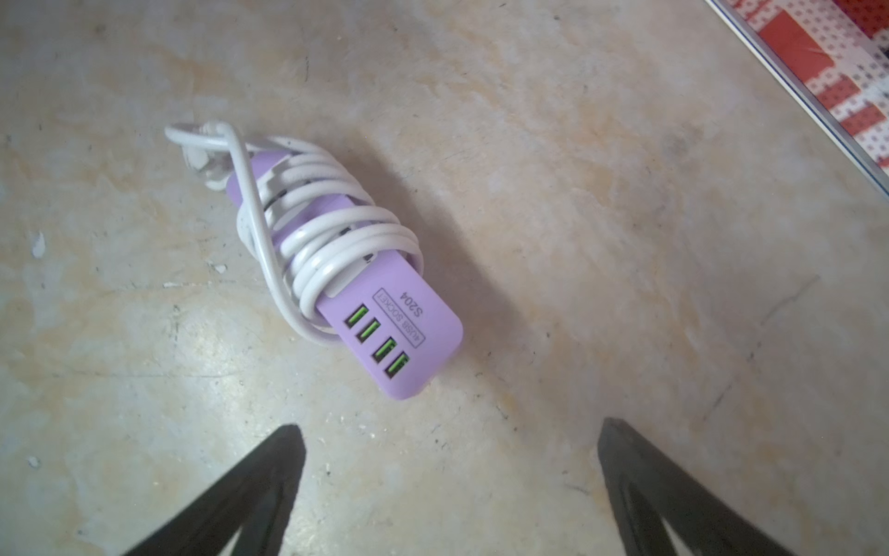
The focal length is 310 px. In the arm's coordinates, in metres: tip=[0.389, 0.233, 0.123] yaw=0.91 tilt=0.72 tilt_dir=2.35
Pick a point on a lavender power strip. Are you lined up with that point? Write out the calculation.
Lavender power strip: at (393, 321)
Spot straight below the gripper: (430, 401)
Error right in the picture ≈ -0.021 m
Error up in the picture ≈ 0.042 m
Picture right, in the arm's axes = (cos(yaw), sin(yaw)) = (cos(0.91), sin(0.91)) = (0.614, 0.790)
Picture up, in the arm's axes = (-sin(yaw), cos(yaw)) = (-0.790, 0.614)
Move = error right × picture right + error up × picture up = -0.021 × (0.614, 0.790) + 0.042 × (-0.790, 0.614) = (-0.046, 0.009) m
Target = tip + move = (0.389, 0.233) + (-0.046, 0.009) = (0.343, 0.242) m
Length of the move = √((-0.046)² + 0.009²) = 0.047 m
Lined up (within 0.02 m)? 0.047 ≥ 0.02, so no
